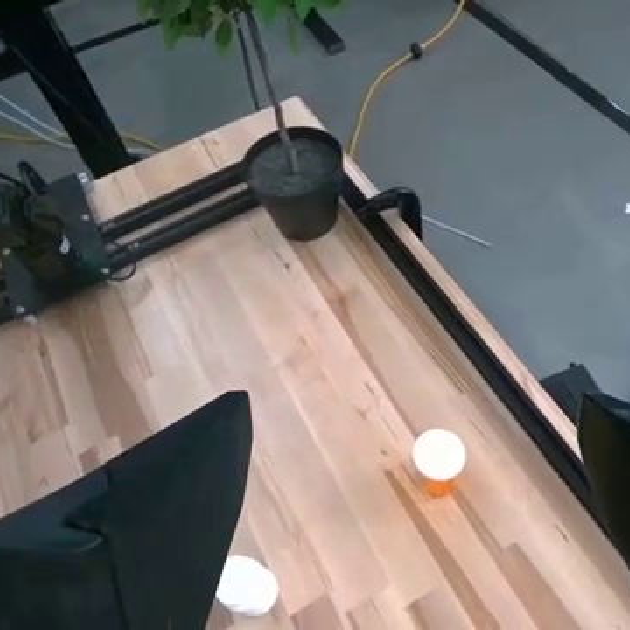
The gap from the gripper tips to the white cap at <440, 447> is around 15.7 inches.
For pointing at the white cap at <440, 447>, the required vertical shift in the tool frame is down.
